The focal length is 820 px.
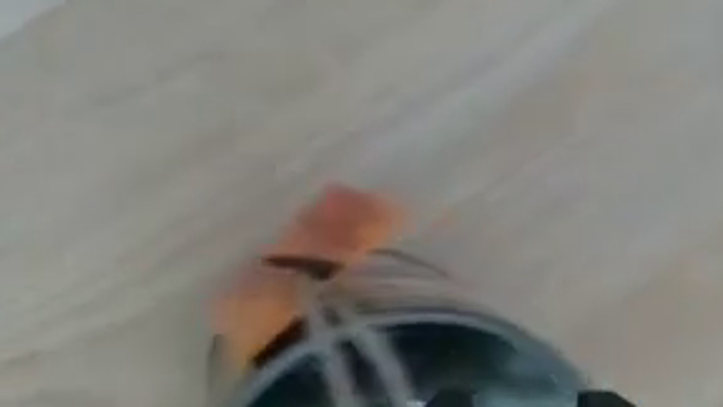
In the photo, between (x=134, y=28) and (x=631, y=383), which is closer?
(x=134, y=28)

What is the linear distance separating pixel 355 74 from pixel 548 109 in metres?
0.052

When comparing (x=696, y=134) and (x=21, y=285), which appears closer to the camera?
(x=21, y=285)

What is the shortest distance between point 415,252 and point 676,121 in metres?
0.082

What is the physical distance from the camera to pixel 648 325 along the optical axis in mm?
224

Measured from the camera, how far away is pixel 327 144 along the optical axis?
210 mm

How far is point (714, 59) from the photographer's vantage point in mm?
222

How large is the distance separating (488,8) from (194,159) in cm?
8.4

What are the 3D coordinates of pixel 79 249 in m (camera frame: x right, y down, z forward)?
(-0.067, 0.012, 0.203)

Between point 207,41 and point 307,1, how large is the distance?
0.086 ft

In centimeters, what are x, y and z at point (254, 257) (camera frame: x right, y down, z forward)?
(-2.6, 1.4, 20.9)

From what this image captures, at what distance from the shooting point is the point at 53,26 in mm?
200

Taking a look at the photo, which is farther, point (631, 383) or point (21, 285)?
point (631, 383)

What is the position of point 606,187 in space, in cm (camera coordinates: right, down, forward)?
(6.8, -0.4, 22.0)

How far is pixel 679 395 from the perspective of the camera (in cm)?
22.6

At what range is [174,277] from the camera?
0.677 feet

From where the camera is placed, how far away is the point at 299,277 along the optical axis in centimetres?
21.0

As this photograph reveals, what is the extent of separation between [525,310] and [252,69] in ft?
0.313

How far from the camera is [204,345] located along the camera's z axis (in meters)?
0.208

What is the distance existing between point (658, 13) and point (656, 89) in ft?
0.066

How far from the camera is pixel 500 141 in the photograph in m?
0.215
